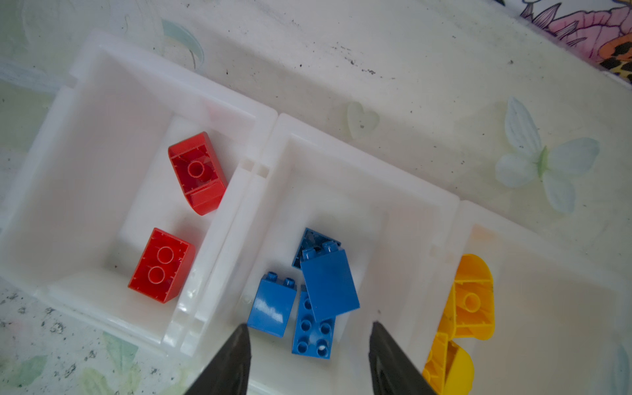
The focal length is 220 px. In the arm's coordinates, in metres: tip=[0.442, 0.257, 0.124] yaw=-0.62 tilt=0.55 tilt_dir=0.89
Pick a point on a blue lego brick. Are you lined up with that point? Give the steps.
Blue lego brick: at (275, 297)
Where the gripper would land: (308, 294)
Gap right in the image ≈ -0.027 m
Gap up in the image ≈ -0.013 m
Image right, in the arm's axes = (cos(yaw), sin(yaw)) = (cos(-0.62), sin(-0.62)) = (0.814, -0.581)
Image up, in the arm's axes = (-sin(yaw), cos(yaw)) = (0.581, 0.814)
Move = gap right * image right + gap up * image up = -0.027 * (0.814, -0.581) + (-0.013) * (0.581, 0.814) = (-0.030, 0.005) m
Goal = tip + move = (0.442, 0.257) + (-0.030, 0.005) = (0.412, 0.262) m
Distance to move = sqrt((-0.030)^2 + 0.005^2) = 0.030 m
Lined up (within 0.02 m)? 0.030 >= 0.02, so no
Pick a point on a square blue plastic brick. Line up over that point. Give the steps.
Square blue plastic brick: at (328, 277)
Where the gripper would land: (308, 294)
Gap right in the image ≈ 0.013 m
Gap up in the image ≈ 0.009 m
Image right, in the arm's axes = (cos(yaw), sin(yaw)) = (cos(-0.62), sin(-0.62)) = (0.814, -0.581)
Image up, in the arm's axes = (-sin(yaw), cos(yaw)) = (0.581, 0.814)
Move = gap right * image right + gap up * image up = 0.013 * (0.814, -0.581) + 0.009 * (0.581, 0.814) = (0.016, 0.000) m
Goal = tip + move = (0.442, 0.257) + (0.016, 0.000) = (0.458, 0.257) m
Distance to move = sqrt(0.016^2 + 0.000^2) = 0.016 m
Lined up before moving (within 0.02 m)? 0.016 < 0.02, so yes
